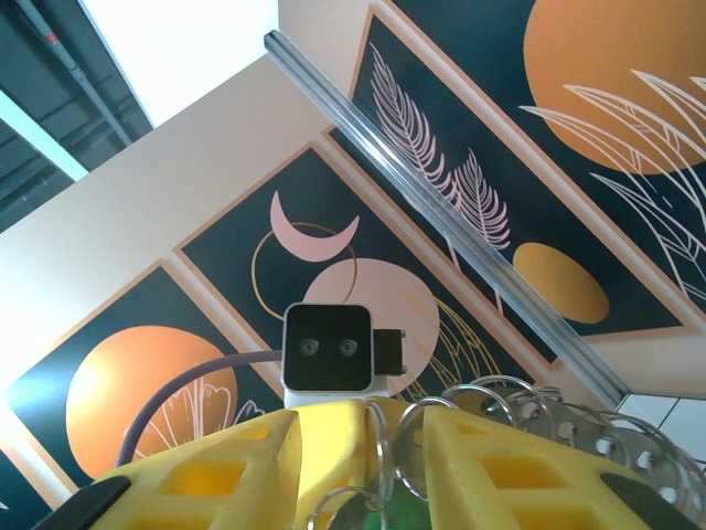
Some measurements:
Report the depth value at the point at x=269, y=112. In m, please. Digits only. 0.829
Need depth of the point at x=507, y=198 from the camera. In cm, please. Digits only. 67.5
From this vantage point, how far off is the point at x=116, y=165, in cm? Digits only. 76.1
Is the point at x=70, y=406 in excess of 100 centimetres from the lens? no
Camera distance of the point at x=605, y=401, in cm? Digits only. 79.9
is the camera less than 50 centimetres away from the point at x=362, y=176 no
